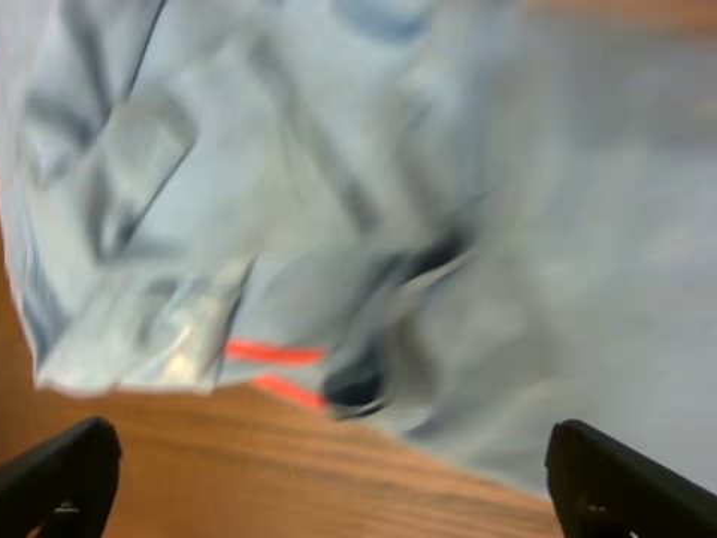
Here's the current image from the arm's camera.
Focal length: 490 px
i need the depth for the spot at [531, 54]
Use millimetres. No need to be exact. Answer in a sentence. The photo places the spot at [531, 54] at a depth of 177 mm.
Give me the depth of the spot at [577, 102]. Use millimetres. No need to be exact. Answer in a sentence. In this image, the depth of the spot at [577, 102] is roughly 177 mm.
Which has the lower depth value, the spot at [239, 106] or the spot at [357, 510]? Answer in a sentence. For the spot at [239, 106] versus the spot at [357, 510], closer to the camera is the spot at [239, 106].
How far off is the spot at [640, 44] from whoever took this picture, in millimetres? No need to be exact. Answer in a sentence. The camera sees the spot at [640, 44] at a depth of 168 mm.
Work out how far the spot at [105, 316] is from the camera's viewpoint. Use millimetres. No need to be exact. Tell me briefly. The spot at [105, 316] is at a depth of 212 mm.
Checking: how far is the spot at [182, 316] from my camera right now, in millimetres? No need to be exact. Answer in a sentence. The distance between the lens and the spot at [182, 316] is 215 mm.
